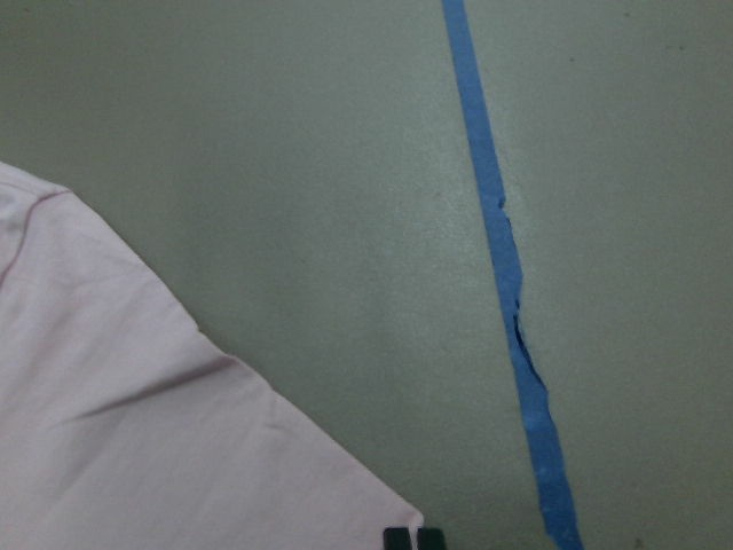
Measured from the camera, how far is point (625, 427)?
0.170 meters

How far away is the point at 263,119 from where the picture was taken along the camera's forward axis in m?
0.234

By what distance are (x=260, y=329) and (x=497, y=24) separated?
17.6 cm

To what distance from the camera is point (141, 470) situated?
0.178 meters

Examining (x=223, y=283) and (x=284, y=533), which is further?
(x=223, y=283)

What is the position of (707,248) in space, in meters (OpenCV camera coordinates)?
(0.123, -0.009, 0.192)

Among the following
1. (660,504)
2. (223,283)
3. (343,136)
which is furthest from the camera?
(343,136)

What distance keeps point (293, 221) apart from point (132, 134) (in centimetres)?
9.0

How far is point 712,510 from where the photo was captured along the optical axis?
15.8 centimetres

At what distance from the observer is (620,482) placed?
16.4 centimetres

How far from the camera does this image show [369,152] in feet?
0.728

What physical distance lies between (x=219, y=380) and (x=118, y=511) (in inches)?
2.03

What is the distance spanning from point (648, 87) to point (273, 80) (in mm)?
163

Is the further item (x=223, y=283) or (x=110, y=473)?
(x=223, y=283)

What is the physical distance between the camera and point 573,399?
0.175 m

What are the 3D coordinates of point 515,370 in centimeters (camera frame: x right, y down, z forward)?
(5.0, 3.3, 18.1)

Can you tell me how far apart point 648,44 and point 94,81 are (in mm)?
255

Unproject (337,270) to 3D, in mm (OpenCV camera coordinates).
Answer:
(-12, -1, 201)

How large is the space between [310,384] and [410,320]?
0.042m

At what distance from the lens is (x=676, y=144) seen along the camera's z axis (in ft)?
0.691

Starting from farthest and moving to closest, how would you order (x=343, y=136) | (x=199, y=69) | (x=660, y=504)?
(x=199, y=69) > (x=343, y=136) > (x=660, y=504)

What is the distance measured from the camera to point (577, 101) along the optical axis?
0.223 m

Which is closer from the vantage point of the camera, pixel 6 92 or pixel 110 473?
pixel 110 473
